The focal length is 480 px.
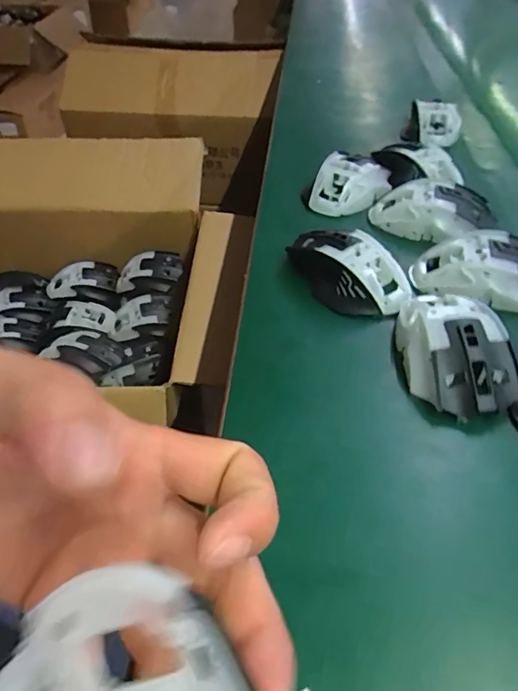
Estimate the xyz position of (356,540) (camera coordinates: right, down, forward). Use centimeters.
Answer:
(5.9, 11.8, 28.9)

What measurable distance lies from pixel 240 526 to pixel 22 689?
61 millimetres

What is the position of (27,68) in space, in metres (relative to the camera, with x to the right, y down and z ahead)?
(-1.035, -1.237, 2.136)

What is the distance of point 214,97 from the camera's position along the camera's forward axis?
4.277 feet

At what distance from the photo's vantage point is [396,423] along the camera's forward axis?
12.33 inches

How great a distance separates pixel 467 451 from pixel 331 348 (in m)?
0.122

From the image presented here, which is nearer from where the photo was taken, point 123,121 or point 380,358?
point 380,358

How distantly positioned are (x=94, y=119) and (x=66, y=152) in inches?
5.80

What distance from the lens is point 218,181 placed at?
1101 mm

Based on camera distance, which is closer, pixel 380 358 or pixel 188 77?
pixel 380 358

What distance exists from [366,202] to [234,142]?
63.2 centimetres

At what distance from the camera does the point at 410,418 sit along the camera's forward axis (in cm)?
31.8

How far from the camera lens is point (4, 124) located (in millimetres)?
1982

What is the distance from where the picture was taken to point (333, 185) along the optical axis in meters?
0.500

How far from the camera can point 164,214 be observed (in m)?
0.739

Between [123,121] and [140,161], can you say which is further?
[123,121]

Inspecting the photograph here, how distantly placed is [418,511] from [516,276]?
203 millimetres

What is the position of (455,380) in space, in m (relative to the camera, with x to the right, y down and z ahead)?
(0.129, 0.023, 0.315)

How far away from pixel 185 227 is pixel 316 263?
38.9cm

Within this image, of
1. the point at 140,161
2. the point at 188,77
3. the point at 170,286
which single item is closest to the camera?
the point at 170,286

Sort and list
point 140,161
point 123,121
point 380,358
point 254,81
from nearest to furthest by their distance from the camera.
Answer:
point 380,358 → point 140,161 → point 123,121 → point 254,81

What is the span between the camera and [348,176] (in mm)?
492

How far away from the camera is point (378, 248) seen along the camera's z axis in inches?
15.57
